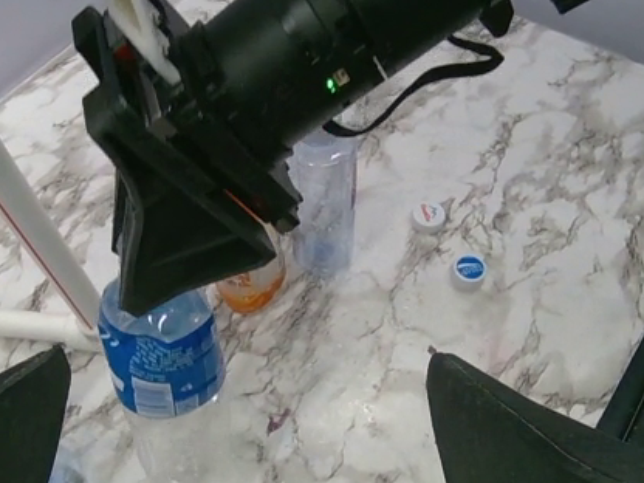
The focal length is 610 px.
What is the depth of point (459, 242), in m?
0.582
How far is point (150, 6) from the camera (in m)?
0.223
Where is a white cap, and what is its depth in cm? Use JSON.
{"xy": [429, 215], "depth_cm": 58.8}
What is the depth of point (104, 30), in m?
0.219
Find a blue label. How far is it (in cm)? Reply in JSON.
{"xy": [164, 381], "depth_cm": 32.4}
